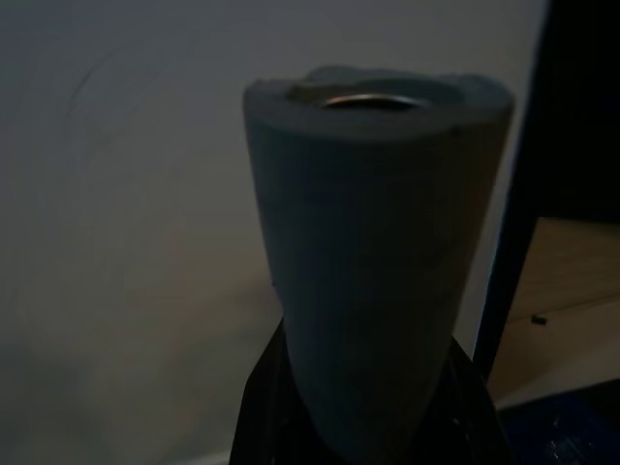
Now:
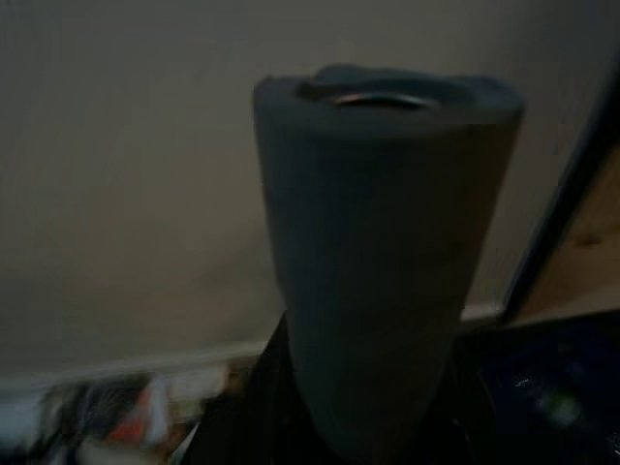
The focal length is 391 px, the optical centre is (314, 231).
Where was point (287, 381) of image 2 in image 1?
on the gripper
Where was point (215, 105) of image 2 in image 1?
[152, 264]
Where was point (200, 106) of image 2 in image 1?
[138, 266]
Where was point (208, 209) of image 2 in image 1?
[156, 349]
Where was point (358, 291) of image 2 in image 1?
on the gripper
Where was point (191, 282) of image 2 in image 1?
[146, 415]
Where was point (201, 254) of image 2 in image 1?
[153, 388]
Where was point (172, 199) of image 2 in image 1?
[119, 343]
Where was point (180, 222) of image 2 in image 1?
[129, 362]
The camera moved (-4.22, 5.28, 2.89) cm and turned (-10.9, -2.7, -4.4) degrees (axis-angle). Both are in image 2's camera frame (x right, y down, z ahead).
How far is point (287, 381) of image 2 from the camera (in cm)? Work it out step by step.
Same point in image 1: it moves with the camera, so can't triangulate
Estimated depth ≈ 6.8 cm
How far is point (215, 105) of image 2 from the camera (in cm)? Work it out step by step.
Same point in image 1: (152, 264)
Lens distortion: small
Corrected for the turn = (152, 264) rotated by (10.9, 2.7, 4.4) degrees = (173, 178)
Disparity in y = 178 - 105 = 73 px
Pixels from centre = 178 - 231 = -53 px
Depth = (focal length × move down - pixels from centre × move ahead) / disparity = (391 × 5.28 - (-53) × 2.89) / 73 = (2064.48 - (-153.17)) / 73 = 2217.65 / 73 = 30.4 cm
